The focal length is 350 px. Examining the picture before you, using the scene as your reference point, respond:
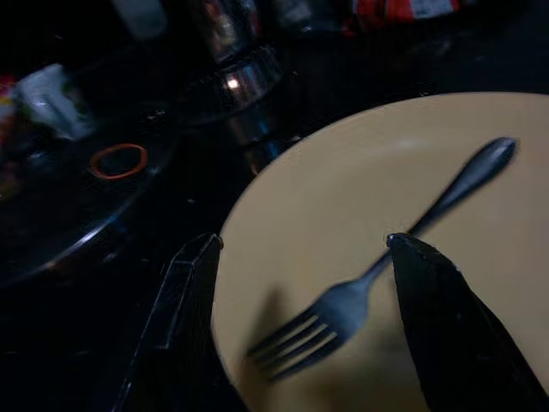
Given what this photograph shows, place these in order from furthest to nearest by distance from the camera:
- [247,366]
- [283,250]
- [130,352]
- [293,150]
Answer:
1. [293,150]
2. [283,250]
3. [247,366]
4. [130,352]

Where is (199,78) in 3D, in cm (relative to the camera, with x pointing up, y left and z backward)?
(12.7, 8.1, -36.2)

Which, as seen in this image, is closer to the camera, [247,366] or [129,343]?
[129,343]

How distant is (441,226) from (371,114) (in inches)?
3.75

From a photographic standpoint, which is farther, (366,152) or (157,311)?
(366,152)

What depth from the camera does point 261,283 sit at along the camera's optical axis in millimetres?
178

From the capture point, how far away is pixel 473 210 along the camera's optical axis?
6.82 inches

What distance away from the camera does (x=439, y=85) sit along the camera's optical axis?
0.27m

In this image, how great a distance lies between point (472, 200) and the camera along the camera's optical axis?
177mm

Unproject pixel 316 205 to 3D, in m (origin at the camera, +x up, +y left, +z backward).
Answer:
(-0.002, -0.023, -0.210)

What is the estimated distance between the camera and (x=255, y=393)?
13.6 centimetres

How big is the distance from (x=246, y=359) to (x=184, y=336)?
0.284 ft

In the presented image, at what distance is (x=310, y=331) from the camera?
0.15m

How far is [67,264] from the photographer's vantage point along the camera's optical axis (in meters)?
0.26

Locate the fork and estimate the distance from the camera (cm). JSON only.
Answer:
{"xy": [345, 306], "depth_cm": 15.9}

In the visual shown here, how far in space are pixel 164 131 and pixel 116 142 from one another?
0.06 m

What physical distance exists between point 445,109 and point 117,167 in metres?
0.27

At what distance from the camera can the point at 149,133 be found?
356mm
